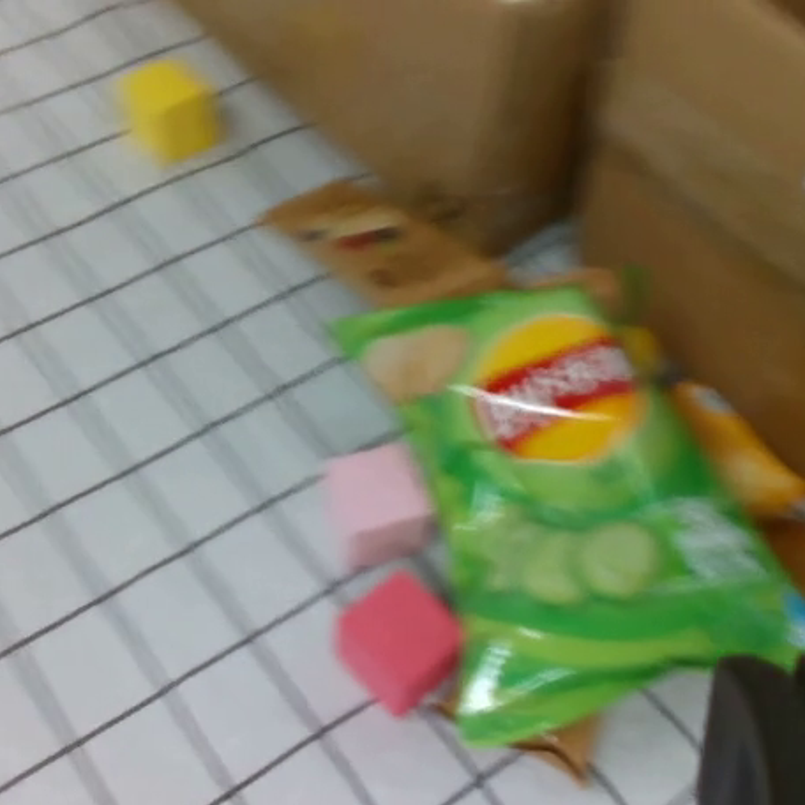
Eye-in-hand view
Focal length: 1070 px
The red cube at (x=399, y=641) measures 4.5 centimetres across.
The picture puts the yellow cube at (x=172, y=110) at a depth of 53.9 centimetres.
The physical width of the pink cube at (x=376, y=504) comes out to 4.0 centimetres.
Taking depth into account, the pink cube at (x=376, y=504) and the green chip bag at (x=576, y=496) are 8.6 centimetres apart.
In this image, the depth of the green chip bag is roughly 38.3 centimetres.
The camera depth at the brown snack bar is 52.1 centimetres.
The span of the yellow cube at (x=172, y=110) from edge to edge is 5.0 centimetres.
